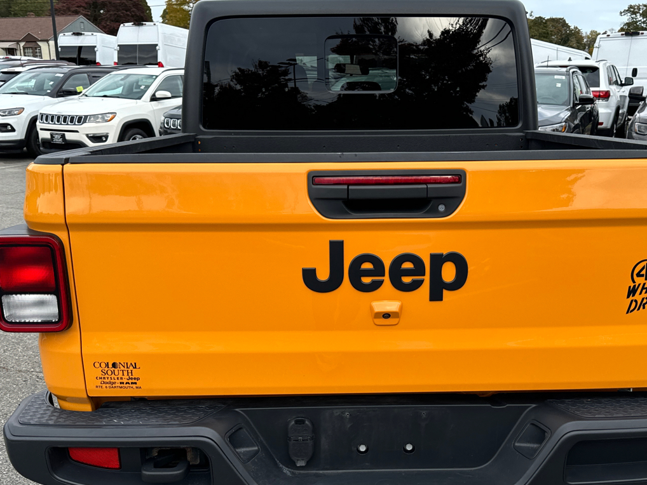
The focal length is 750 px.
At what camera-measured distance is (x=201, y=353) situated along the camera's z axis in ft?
7.31

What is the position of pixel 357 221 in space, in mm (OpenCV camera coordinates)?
(98, -60, 2127)

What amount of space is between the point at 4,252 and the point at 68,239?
21 cm

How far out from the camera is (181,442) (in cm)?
212

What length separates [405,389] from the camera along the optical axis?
88.8 inches

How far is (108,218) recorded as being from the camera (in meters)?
2.13

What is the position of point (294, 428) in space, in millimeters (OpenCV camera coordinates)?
(-89, 575, 2273)

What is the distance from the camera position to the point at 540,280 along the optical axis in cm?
217

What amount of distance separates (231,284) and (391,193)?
53 cm

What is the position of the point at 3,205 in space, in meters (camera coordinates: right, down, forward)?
(-4.48, -0.50, 10.75)

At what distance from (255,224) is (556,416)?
1.07 meters

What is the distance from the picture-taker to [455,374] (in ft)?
7.33

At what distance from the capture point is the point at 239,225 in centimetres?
213

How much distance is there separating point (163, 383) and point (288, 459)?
45 centimetres

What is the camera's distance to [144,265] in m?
2.18

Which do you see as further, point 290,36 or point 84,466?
point 290,36

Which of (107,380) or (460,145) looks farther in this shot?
(460,145)

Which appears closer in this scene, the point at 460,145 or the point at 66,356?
the point at 66,356

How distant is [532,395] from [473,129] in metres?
1.62

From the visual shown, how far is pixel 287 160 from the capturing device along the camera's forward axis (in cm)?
214

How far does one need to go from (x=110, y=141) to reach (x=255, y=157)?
1201cm
